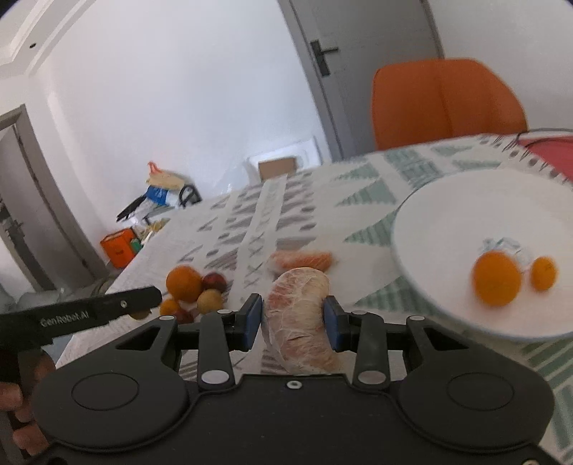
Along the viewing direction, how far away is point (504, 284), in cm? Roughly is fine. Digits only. 13
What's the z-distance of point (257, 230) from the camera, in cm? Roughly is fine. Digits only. 34
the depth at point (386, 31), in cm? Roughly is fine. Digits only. 115
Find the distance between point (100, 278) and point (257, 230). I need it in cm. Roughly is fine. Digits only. 281
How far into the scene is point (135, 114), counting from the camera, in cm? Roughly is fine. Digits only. 158
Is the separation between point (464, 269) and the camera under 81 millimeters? no
